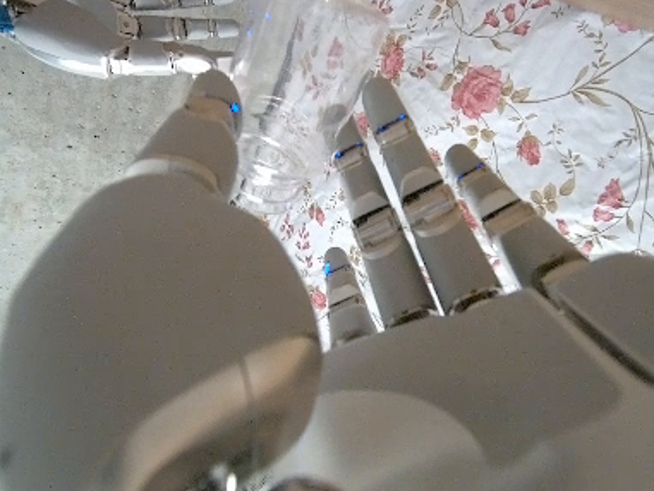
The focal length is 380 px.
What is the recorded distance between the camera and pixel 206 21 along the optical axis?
36.0 cm

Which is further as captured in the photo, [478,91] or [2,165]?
[2,165]

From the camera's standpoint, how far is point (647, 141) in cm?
47.3

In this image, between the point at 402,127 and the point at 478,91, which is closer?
the point at 402,127

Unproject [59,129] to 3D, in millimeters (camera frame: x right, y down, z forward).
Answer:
(-557, -223, 800)

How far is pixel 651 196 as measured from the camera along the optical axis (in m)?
0.48

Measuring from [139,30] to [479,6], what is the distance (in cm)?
52.3

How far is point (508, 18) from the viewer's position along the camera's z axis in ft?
1.86

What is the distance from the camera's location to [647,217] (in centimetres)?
48.1

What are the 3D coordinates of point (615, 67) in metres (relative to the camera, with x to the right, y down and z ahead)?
(0.378, -0.215, 0.486)

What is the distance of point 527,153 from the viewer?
575 mm

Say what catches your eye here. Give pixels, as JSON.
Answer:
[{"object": "clear medicine bottle", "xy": [287, 78]}]

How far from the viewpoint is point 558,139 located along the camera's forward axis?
0.54m

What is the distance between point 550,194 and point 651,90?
0.534 feet

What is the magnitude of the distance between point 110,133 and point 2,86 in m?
0.20

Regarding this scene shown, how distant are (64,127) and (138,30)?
620 mm

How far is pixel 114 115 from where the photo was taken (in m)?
0.85

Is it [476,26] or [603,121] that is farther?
[476,26]
